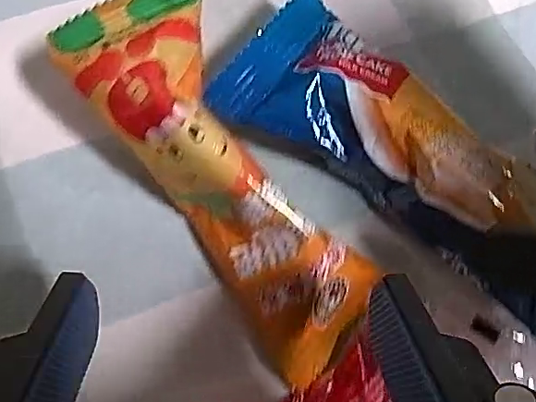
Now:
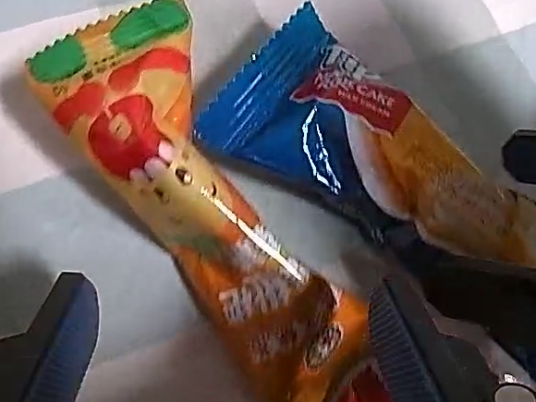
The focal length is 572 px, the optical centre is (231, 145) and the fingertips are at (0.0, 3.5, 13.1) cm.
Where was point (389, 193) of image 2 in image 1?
[389, 156]
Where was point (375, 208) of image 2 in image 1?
[377, 171]
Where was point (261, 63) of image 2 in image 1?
[265, 39]
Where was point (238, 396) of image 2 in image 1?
[250, 348]
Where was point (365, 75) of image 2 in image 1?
[364, 47]
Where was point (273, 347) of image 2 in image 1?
[281, 300]
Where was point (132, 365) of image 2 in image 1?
[147, 321]
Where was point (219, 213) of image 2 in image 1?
[229, 169]
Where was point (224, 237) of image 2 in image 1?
[234, 192]
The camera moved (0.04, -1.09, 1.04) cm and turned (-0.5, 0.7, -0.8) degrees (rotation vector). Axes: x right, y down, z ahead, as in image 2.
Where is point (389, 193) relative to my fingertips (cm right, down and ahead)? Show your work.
In image 1: (389, 156)
Lens distortion: small
Without the rotation = (389, 156) rotated by (0.5, -0.7, 0.8) degrees = (381, 153)
Parallax in y = 153 - 193 = -40 px
Pixels from centre = 153 - 145 = 8 px
Depth = (focal length × move down - pixels from centre × move ahead) / parallax = (572 × (-1.09) - 8 × 1.04) / (-40) = (-623.48 - 8.32) / (-40) = -631.8 / (-40) = 15.8 cm
Right of the camera ≈ 4.5 cm
Down from the camera ≈ 1.4 cm
Offset = (right, down, depth) - fingertips = (4.5, 1.4, 15.8) - (0.0, 3.5, 13.1) = (4.5, -2.1, 2.7) cm
Between the fingers? no
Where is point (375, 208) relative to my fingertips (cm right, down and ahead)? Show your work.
In image 1: (377, 171)
Lens distortion: small
Without the rotation = (377, 171) rotated by (0.5, -0.7, 0.8) degrees = (369, 168)
Parallax in y = 168 - 208 = -40 px
Pixels from centre = 168 - 145 = 23 px
Depth = (focal length × move down - pixels from centre × move ahead) / parallax = (572 × (-1.09) - 23 × 1.04) / (-40) = (-623.48 - 23.92) / (-40) = -647.4 / (-40) = 16.2 cm
Right of the camera = (x - centre x) × depth / focal length = (375 - 231) × 16.2 / 572 = 4.1 cm
Down from the camera = (y - centre y) × depth / focal length = (208 - 145) × 16.2 / 572 = 1.8 cm
Offset = (right, down, depth) - fingertips = (4.1, 1.8, 16.2) - (0.0, 3.5, 13.1) = (4.1, -1.7, 3.1) cm
Between the fingers? no
